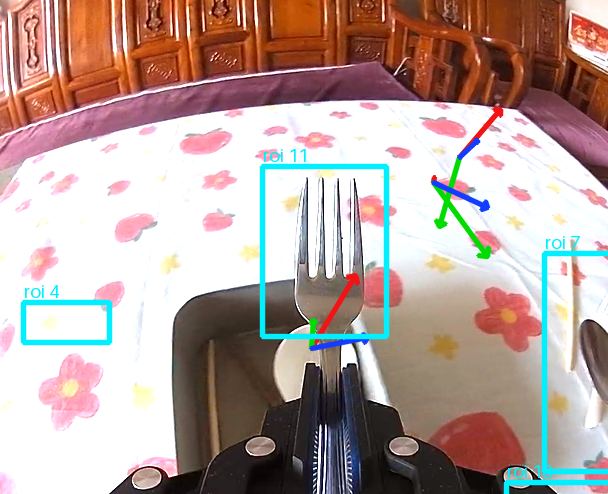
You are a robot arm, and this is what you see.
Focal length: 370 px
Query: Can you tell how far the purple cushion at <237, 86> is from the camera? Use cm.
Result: around 100.4 centimetres
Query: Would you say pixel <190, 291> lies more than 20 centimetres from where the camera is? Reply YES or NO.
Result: YES
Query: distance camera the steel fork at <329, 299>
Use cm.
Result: around 13.8 centimetres
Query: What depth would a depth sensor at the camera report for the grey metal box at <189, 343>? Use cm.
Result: around 24.3 centimetres
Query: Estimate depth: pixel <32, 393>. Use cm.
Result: around 23.5 centimetres
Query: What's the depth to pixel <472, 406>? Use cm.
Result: around 23.1 centimetres
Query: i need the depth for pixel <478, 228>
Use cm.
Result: around 37.5 centimetres
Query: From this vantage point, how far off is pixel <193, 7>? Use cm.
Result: around 98.1 centimetres
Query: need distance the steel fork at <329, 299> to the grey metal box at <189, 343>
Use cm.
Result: around 14.6 centimetres
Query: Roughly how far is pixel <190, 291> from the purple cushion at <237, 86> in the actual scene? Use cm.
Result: around 86.4 centimetres
